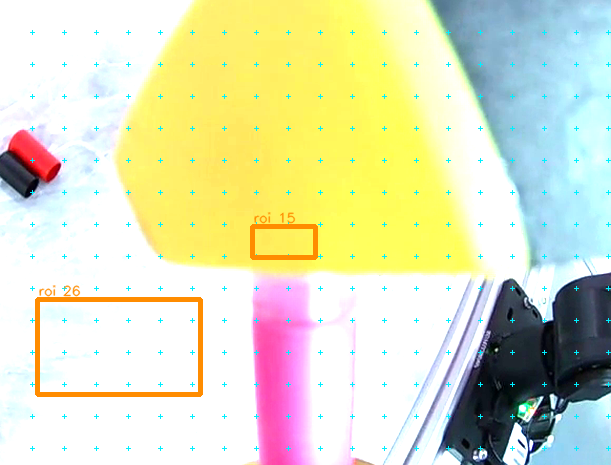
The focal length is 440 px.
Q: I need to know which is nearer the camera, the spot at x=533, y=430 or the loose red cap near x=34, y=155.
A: The loose red cap near x=34, y=155
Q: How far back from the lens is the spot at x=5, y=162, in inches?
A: ~8.4 in
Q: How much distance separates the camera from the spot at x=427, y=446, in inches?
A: ~11.6 in
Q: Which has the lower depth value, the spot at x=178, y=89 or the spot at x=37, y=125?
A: The spot at x=178, y=89
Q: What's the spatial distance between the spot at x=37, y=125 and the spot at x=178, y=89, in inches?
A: ~10.8 in
